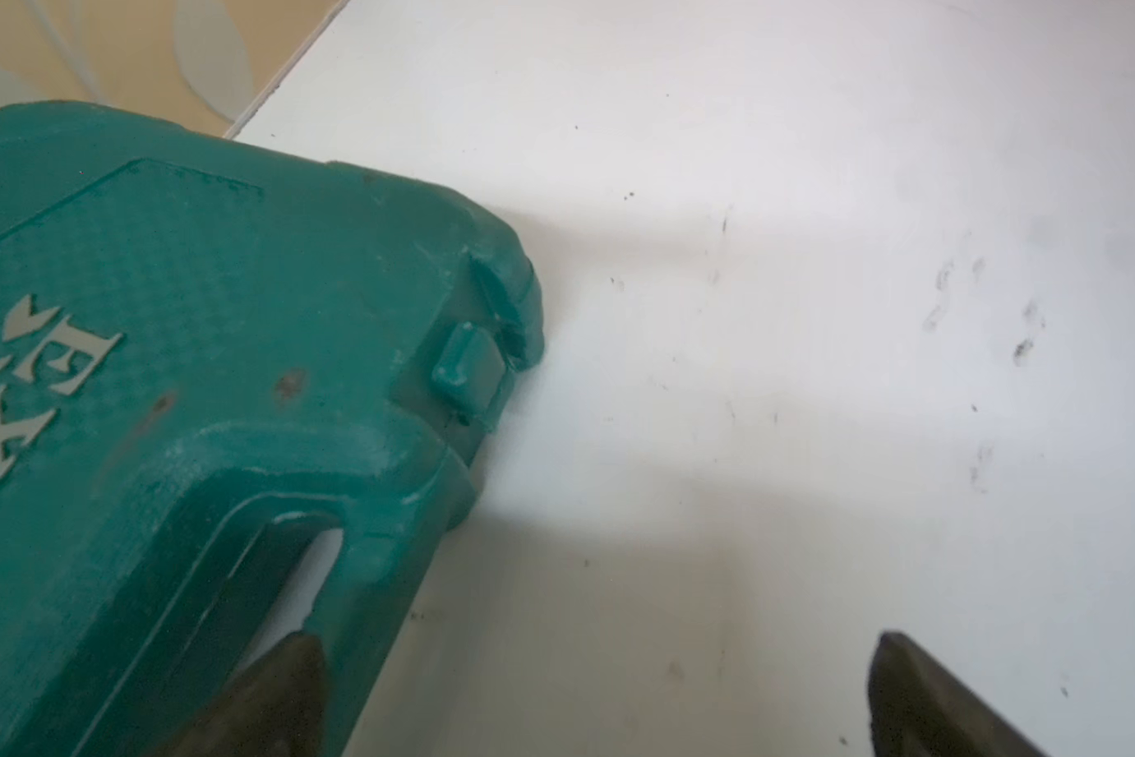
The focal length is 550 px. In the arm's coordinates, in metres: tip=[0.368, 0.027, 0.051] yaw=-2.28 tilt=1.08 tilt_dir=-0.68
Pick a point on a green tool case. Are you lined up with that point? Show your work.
Green tool case: at (109, 416)
Going straight down, the gripper lands at: (609, 689)
Gap right in the image ~ -0.104 m
Gap up in the image ~ 0.045 m
Image right, in the arm's axes = (cos(yaw), sin(yaw)) = (cos(-2.28), sin(-2.28)) = (-0.651, -0.759)
Image up, in the arm's axes = (-sin(yaw), cos(yaw)) = (0.759, -0.651)
Move = gap right * image right + gap up * image up = -0.104 * (-0.651, -0.759) + 0.045 * (0.759, -0.651) = (0.102, 0.050) m
Goal = tip + move = (0.368, 0.027) + (0.102, 0.050) = (0.470, 0.077) m
Length of the move = sqrt(0.102**2 + 0.050**2) = 0.114 m
Lined up (within 0.02 m)? 0.114 >= 0.02, so no
